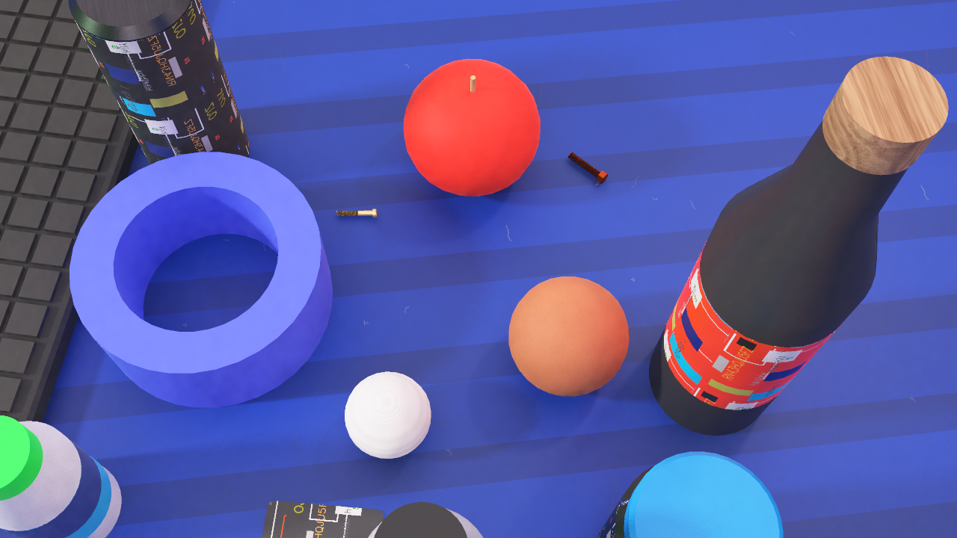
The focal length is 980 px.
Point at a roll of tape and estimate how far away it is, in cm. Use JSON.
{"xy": [176, 220], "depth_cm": 49.3}
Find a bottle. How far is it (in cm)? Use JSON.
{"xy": [793, 253], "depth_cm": 33.1}
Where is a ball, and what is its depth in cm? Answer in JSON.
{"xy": [387, 415], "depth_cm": 43.5}
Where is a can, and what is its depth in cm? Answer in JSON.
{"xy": [164, 75], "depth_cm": 43.4}
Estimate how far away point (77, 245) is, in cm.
45.9
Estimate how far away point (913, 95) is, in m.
0.280
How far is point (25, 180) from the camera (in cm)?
51.0
